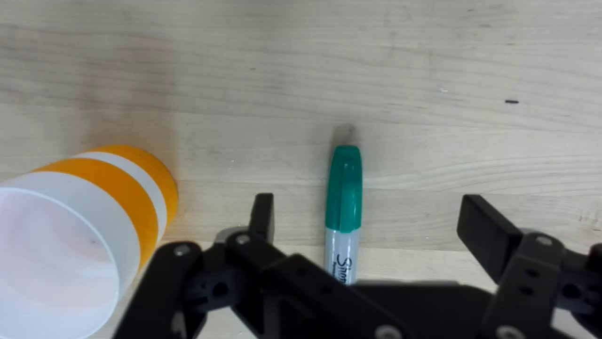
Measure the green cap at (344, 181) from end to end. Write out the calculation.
True size: about 5.3 cm
Endpoints: (342, 232), (347, 145)
Size in pixels = sqrt((347 - 342)^2 + (232 - 145)^2) = 87 px
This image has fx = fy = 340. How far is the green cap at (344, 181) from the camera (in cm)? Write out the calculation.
Distance from the camera = focal length * true size / size in pixels = 340 * 5.3 / 87 = 20.7 cm
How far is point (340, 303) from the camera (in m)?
0.079
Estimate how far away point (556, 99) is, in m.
0.206
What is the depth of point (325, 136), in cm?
21.1
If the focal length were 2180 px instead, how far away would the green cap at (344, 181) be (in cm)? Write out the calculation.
Distance from the camera = focal length * true size / size in pixels = 2180 * 5.3 / 87 = 132.8 cm
